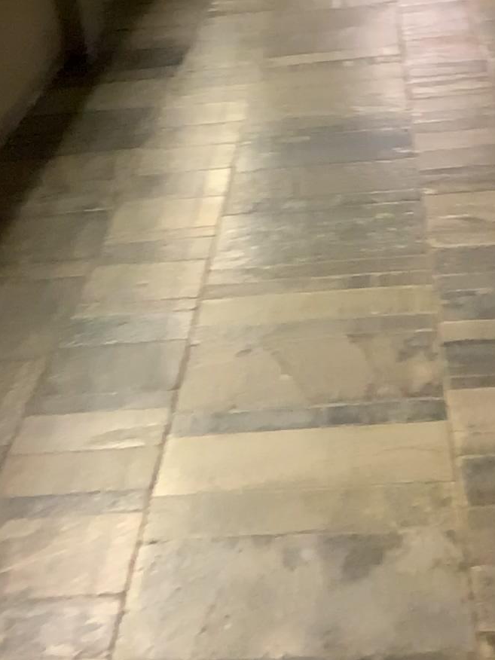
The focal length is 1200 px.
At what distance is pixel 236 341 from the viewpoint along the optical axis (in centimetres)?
282

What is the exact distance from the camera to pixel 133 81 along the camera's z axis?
4.72m

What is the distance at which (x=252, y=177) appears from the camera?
12.1ft

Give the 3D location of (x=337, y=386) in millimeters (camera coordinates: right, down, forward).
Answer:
(194, 121, 2597)

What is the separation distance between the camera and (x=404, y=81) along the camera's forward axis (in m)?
4.32

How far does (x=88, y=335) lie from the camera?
293 cm

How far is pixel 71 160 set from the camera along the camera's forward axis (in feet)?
13.3

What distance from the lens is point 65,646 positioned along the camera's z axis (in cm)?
201

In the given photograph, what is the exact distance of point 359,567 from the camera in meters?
2.08

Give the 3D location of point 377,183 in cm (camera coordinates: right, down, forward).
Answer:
(39, -44, 354)

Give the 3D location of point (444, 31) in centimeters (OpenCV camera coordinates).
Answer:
(81, -122, 479)

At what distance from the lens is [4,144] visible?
4.20m
